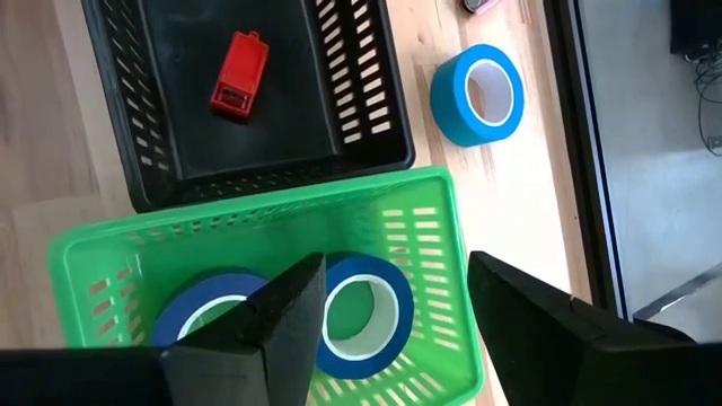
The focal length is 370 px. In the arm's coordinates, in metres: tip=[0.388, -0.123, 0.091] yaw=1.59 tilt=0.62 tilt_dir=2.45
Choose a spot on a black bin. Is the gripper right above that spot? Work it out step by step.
Black bin: at (324, 133)
Spot straight below the gripper: (310, 253)
Error right in the image ≈ 0.005 m
Error up in the image ≈ 0.066 m
Image right, in the arm's axes = (cos(yaw), sin(yaw)) = (cos(1.59), sin(1.59)) = (-0.019, 1.000)
Image up, in the arm's axes = (-sin(yaw), cos(yaw)) = (-1.000, -0.019)
Move = error right × image right + error up × image up = 0.005 × (-0.019, 1.000) + 0.066 × (-1.000, -0.019) = (-0.066, 0.004) m
Target = tip + move = (0.388, -0.123) + (-0.066, 0.004) = (0.322, -0.119) m
Length of the move = √((-0.066)² + 0.004²) = 0.066 m
Lined up (within 0.02 m)? 0.066 ≥ 0.02, so no
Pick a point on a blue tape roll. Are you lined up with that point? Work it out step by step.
Blue tape roll: at (482, 65)
Spot straight below the gripper: (310, 253)
Error right in the image ≈ 0.106 m
Error up in the image ≈ 0.120 m
Image right, in the arm's axes = (cos(yaw), sin(yaw)) = (cos(1.59), sin(1.59)) = (-0.019, 1.000)
Image up, in the arm's axes = (-sin(yaw), cos(yaw)) = (-1.000, -0.019)
Move = error right × image right + error up × image up = 0.106 × (-0.019, 1.000) + 0.120 × (-1.000, -0.019) = (-0.122, 0.104) m
Target = tip + move = (0.388, -0.123) + (-0.122, 0.104) = (0.266, -0.019) m
Length of the move = √((-0.122)² + 0.104²) = 0.160 m
Lined up (within 0.02 m)? 0.160 ≥ 0.02, so no
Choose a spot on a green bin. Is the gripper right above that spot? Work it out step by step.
Green bin: at (124, 261)
Spot straight below the gripper: (310, 253)
Error right in the image ≈ -0.083 m
Error up in the image ≈ -0.001 m
Image right, in the arm's axes = (cos(yaw), sin(yaw)) = (cos(1.59), sin(1.59)) = (-0.019, 1.000)
Image up, in the arm's axes = (-sin(yaw), cos(yaw)) = (-1.000, -0.019)
Move = error right × image right + error up × image up = -0.083 × (-0.019, 1.000) + (-0.001) × (-1.000, -0.019) = (0.003, -0.083) m
Target = tip + move = (0.388, -0.123) + (0.003, -0.083) = (0.391, -0.206) m
Length of the move = √(0.003² + (-0.083)²) = 0.083 m
Lined up (within 0.02 m)? 0.083 ≥ 0.02, so no
